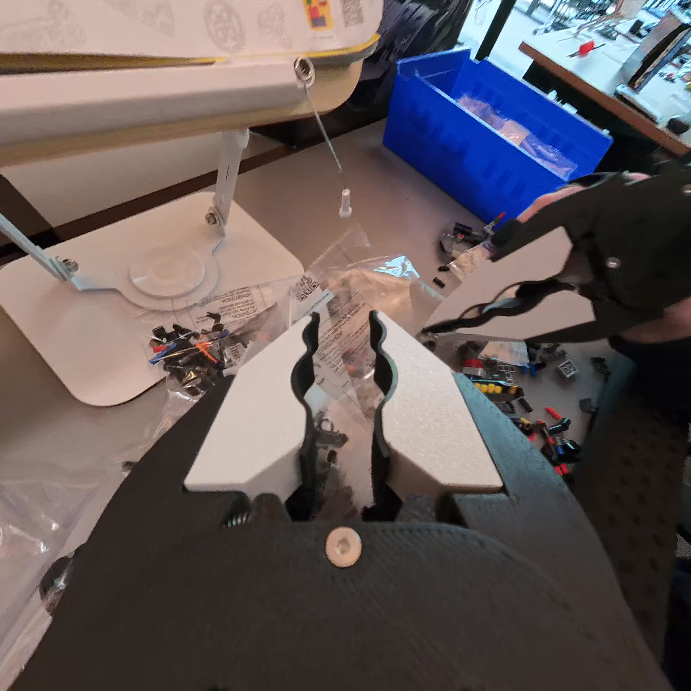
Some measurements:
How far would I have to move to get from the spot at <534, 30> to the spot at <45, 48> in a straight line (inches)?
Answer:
Close to 217.5 in.
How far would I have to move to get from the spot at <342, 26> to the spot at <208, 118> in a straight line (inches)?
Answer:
Close to 3.9 in.
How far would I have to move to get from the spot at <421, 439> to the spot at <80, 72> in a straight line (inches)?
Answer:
Close to 7.4 in.
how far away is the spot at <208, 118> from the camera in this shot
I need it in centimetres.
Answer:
I'd estimate 15.6 cm.
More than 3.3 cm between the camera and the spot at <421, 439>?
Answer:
Yes.
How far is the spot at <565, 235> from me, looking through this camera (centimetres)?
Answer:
Somewhere near 17.0 cm.
